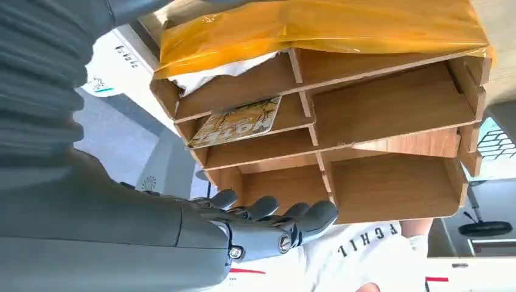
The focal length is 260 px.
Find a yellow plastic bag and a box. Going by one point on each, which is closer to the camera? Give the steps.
Yellow plastic bag: at (317, 27), depth: about 15.0 cm
Box: at (395, 182), depth: about 23.4 cm
Compare the depths: 15.0 < 23.4
Closer to the camera: yellow plastic bag
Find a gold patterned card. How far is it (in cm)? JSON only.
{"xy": [237, 122], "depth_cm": 16.1}
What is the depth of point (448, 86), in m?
0.175
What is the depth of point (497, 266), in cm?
202.2
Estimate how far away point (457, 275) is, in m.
2.188
